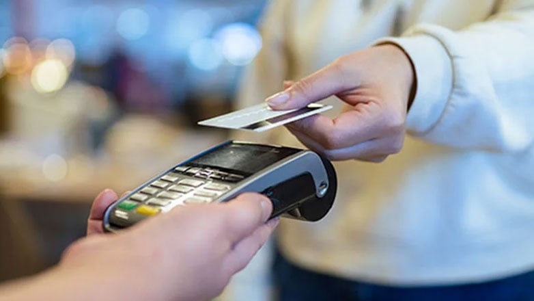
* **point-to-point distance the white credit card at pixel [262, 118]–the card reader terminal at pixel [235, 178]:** 2.1 inches
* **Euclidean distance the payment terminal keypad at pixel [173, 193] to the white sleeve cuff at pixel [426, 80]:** 7.9 inches
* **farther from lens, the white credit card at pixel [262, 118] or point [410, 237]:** point [410, 237]
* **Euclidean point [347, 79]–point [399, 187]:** 9.7 inches
